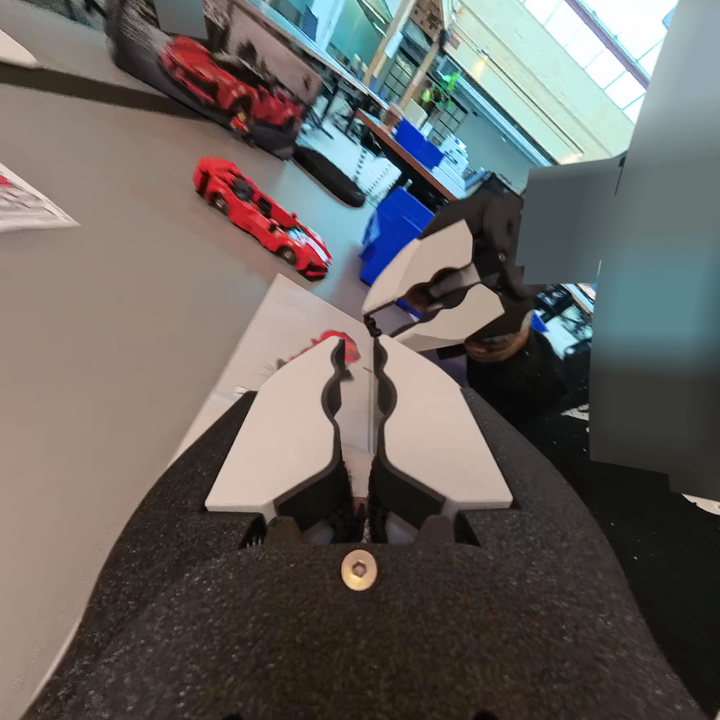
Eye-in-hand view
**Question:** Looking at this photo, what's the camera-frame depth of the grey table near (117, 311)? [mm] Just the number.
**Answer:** 194

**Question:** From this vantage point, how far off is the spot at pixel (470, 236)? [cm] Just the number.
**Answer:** 19.6

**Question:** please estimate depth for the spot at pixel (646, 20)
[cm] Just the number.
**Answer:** 422.0

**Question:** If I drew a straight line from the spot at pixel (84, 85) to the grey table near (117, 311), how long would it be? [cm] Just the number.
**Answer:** 35.0

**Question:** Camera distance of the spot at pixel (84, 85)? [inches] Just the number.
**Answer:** 13.4

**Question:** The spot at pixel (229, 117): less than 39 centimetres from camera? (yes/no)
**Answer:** No.

